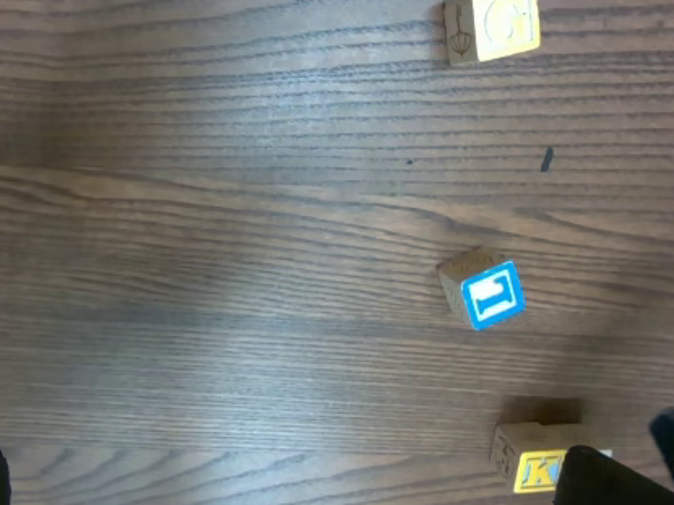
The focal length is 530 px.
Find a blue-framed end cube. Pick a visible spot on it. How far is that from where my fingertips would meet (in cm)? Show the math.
Where the fingertips would meet: pixel (269, 473), depth ~ 9.5 cm
Blue-framed end cube: pixel (491, 291), depth ~ 27.5 cm
Ahead = object depth - fingertip depth = 27.5 - 9.5 = 18.0 cm
Right of the fingertips ~ 11.4 cm
Down from the fingertips ~ -3.2 cm
Total distance = sqrt(ahead**2 + right**2 + down**2) = sqrt(18.0**2 + 11.4**2 + (-3.2)**2) = 21.5 cm
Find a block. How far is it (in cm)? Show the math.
Location: (491, 20)
Opposite edges: (445, 30), (538, 22)
Apparent size = sqrt((538 - 445)**2 + (30 - 22)**2) = 93 px
True size ~ 4.1 cm
Depth = focal length * true size / apparent size = 530 * 4.1 / 93 = 23.4 cm
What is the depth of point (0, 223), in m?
0.265
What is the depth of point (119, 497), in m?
0.325
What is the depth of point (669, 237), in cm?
31.1
